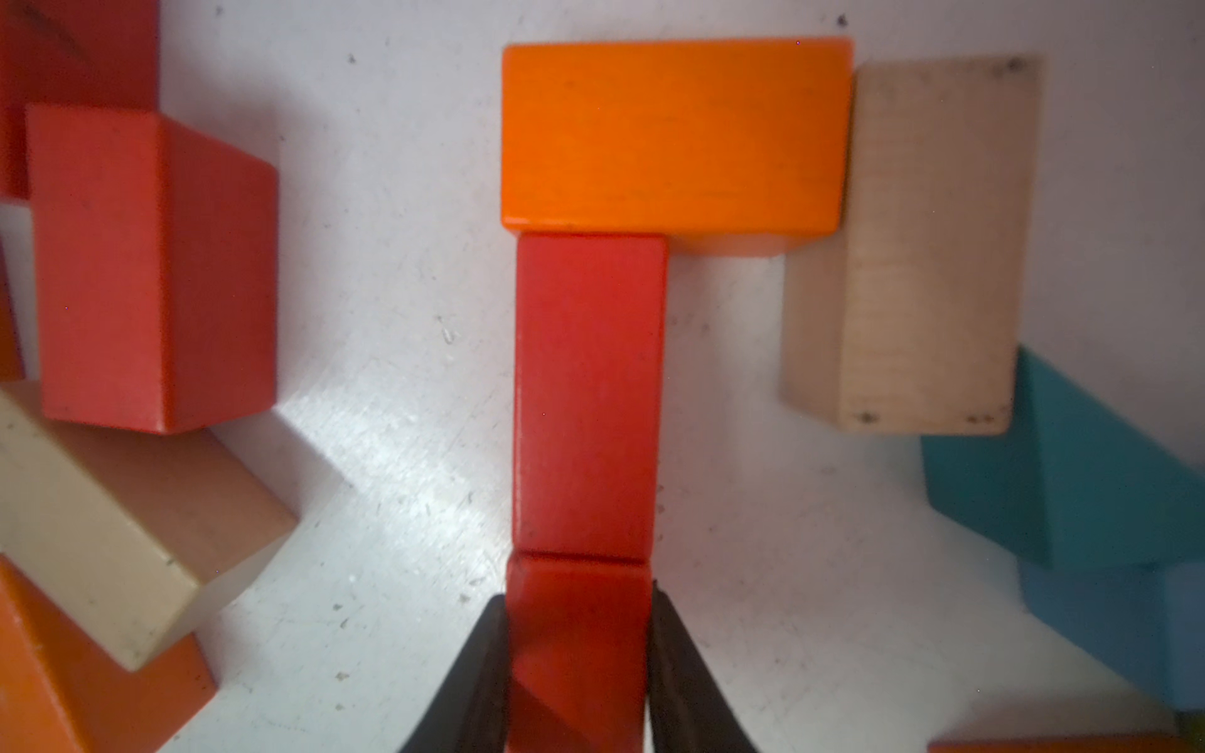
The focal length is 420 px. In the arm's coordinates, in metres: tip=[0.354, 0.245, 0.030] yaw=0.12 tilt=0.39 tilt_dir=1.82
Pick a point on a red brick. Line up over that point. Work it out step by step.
Red brick: pixel (581, 651)
Where the gripper would land: (586, 616)
Gap right in the picture: about -0.001 m
Gap up in the picture: about 0.002 m
Picture right, in the arm's axes = (cos(yaw), sin(yaw)) = (cos(0.12), sin(0.12)) = (0.993, 0.120)
Picture up, in the arm's axes = (-sin(yaw), cos(yaw)) = (-0.120, 0.993)
Move = gap right * picture right + gap up * picture up = -0.001 * (0.993, 0.120) + 0.002 * (-0.120, 0.993) = (-0.001, 0.002) m
Goal = tip + move = (0.354, 0.245) + (-0.001, 0.002) = (0.353, 0.247) m
Length of the move = sqrt((-0.001)^2 + 0.002^2) = 0.002 m
Lined up to begin with (within 0.02 m)? 0.002 < 0.02, so yes
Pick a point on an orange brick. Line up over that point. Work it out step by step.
Orange brick: pixel (671, 131)
Where the gripper would land: (586, 616)
Gap right in the picture: about 0.015 m
Gap up in the picture: about 0.092 m
Picture right, in the arm's axes = (cos(yaw), sin(yaw)) = (cos(0.12), sin(0.12)) = (0.993, 0.120)
Picture up, in the arm's axes = (-sin(yaw), cos(yaw)) = (-0.120, 0.993)
Move = gap right * picture right + gap up * picture up = 0.015 * (0.993, 0.120) + 0.092 * (-0.120, 0.993) = (0.004, 0.093) m
Goal = tip + move = (0.354, 0.245) + (0.004, 0.093) = (0.358, 0.338) m
Length of the move = sqrt(0.004^2 + 0.093^2) = 0.093 m
Lined up to begin with (within 0.02 m)? 0.093 >= 0.02, so no
